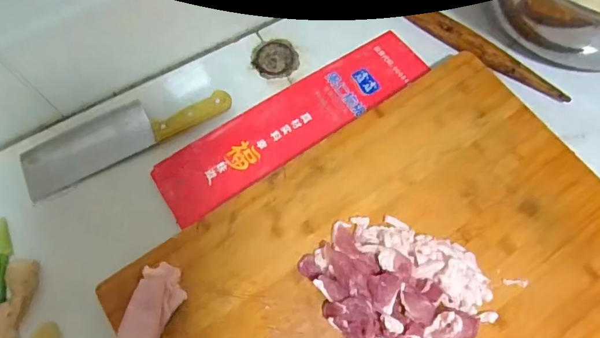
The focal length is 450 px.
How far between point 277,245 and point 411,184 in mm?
180

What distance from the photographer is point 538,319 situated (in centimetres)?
49.3

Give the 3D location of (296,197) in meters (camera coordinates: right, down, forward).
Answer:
(-0.004, 0.035, 0.548)

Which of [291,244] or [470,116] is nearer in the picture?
[291,244]

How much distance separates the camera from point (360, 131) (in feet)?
1.90

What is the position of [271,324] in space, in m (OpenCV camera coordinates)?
(-0.031, 0.173, 0.501)

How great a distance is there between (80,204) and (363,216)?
365mm

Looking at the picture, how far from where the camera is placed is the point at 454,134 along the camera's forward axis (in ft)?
1.90

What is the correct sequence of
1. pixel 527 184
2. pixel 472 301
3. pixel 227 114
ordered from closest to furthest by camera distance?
pixel 472 301 → pixel 527 184 → pixel 227 114

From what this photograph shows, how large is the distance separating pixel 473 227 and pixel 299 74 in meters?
0.32

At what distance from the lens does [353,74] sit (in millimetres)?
644

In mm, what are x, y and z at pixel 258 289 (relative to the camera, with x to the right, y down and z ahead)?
(-47, 137, 517)

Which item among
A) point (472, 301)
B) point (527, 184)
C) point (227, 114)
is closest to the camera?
point (472, 301)

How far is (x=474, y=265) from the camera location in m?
0.50

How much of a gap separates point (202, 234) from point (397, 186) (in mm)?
243

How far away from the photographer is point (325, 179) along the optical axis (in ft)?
1.82

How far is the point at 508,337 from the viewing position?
486mm

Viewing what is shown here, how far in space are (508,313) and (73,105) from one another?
0.61 m

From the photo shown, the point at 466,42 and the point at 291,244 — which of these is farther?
the point at 466,42

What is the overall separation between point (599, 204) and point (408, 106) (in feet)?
0.83

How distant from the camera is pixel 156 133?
24.02 inches

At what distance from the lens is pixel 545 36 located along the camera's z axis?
607 millimetres

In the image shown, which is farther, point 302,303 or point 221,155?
point 221,155
